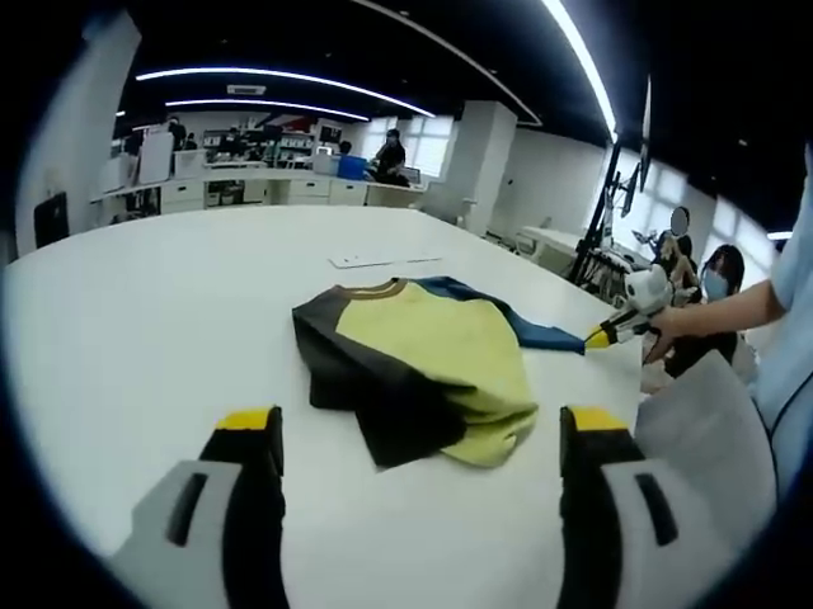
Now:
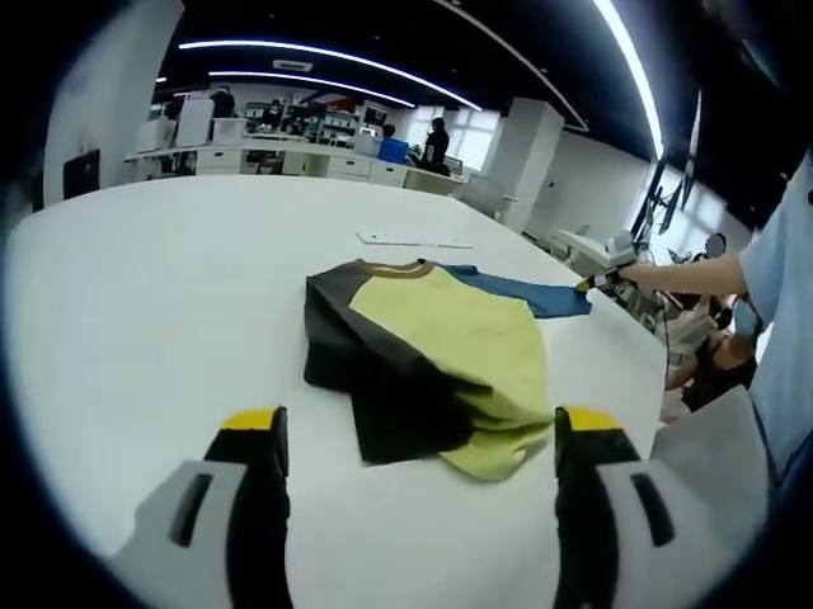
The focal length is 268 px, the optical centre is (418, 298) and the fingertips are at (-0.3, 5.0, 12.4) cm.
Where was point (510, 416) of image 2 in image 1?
[496, 409]
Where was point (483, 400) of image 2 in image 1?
[469, 398]
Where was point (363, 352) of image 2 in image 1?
[360, 372]
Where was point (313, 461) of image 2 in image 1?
[331, 474]
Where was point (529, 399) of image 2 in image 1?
[511, 392]
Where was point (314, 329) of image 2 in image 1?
[312, 358]
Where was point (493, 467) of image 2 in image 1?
[488, 455]
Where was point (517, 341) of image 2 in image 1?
[493, 342]
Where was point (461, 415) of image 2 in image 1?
[454, 414]
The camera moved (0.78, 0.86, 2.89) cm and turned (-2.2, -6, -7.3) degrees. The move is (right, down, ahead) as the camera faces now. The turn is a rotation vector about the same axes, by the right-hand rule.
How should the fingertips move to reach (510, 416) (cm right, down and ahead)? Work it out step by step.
Same point in image 1: (496, 409)
Lens distortion: too large to triangulate
Depth: about 18.9 cm
Right of the camera: about 7.3 cm
Down from the camera: about 9.4 cm
From the fingertips = (right, down, depth) - fingertips = (7.3, 9.4, 18.9) - (-0.3, 5.0, 12.4) = (7.6, 4.4, 6.5) cm
Between the fingers? no
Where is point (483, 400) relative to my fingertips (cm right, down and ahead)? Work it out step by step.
Same point in image 1: (469, 398)
Lens distortion: small
With the camera's turn undone = (469, 398) rotated by (2.2, 6, 7.3) degrees = (485, 396)
Disparity in y = 396 - 400 = -4 px, too small to triangulate
Depth: about 19.6 cm
Right of the camera: about 5.1 cm
Down from the camera: about 8.1 cm
From the fingertips = (right, down, depth) - fingertips = (5.1, 8.1, 19.6) - (-0.3, 5.0, 12.4) = (5.4, 3.1, 7.2) cm
Between the fingers? no
